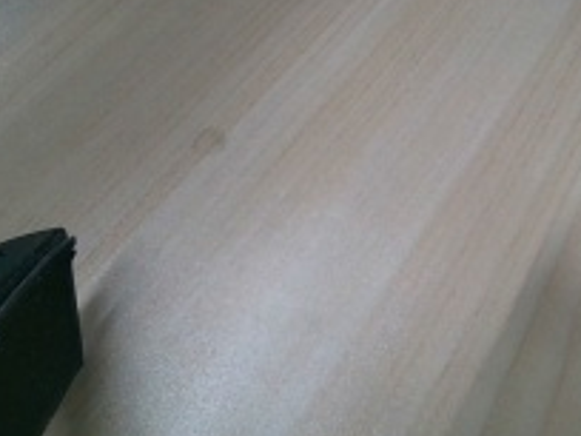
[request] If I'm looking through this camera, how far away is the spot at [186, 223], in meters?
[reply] It's 0.110 m away.
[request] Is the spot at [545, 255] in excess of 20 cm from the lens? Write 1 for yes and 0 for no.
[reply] 0
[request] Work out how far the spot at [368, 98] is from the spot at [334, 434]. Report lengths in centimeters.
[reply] Around 6.4 cm.
